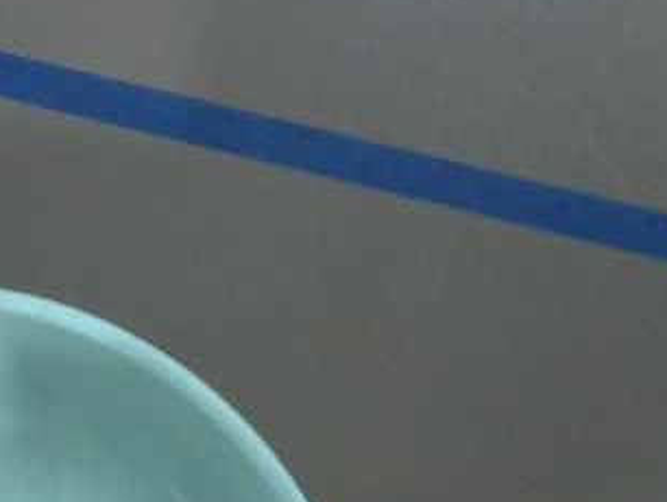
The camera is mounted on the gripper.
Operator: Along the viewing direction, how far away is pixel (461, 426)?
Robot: About 8.7 in.
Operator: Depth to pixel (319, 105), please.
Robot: About 8.7 in.
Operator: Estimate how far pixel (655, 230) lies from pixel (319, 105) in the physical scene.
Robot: About 3.1 in.
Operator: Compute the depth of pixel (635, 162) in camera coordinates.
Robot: About 8.8 in.
